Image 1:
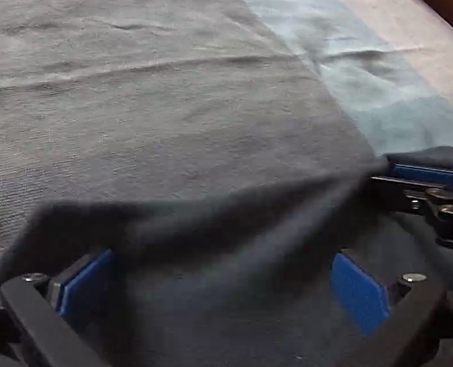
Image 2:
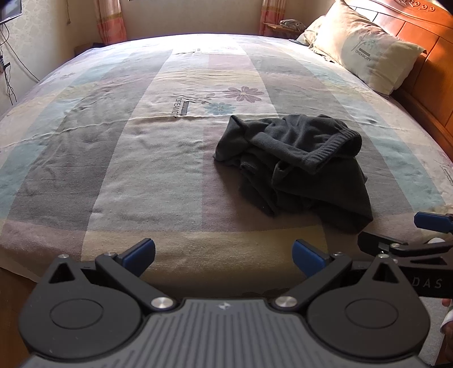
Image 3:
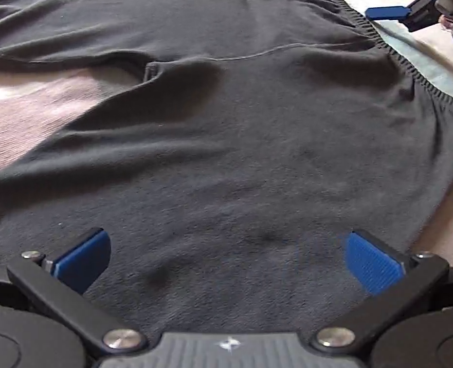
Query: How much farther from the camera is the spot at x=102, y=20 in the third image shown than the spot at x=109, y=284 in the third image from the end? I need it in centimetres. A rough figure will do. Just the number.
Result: 14
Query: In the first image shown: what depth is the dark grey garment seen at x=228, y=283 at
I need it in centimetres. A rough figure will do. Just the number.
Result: 17
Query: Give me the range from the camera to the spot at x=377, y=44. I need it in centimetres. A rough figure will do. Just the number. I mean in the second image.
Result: 59
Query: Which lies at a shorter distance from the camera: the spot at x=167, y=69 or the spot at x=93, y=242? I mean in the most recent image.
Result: spot at x=93, y=242
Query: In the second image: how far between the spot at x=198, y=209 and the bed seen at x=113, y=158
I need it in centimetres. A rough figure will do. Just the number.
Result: 20
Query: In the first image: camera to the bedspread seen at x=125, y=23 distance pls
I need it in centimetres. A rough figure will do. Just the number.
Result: 27
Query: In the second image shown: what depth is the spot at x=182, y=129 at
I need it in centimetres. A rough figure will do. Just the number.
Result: 41
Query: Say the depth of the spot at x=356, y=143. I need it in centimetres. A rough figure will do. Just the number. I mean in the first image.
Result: 28
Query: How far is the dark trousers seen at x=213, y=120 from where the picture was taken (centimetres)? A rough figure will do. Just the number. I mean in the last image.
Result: 24
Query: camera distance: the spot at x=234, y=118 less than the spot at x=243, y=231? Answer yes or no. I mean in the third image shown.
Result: No.
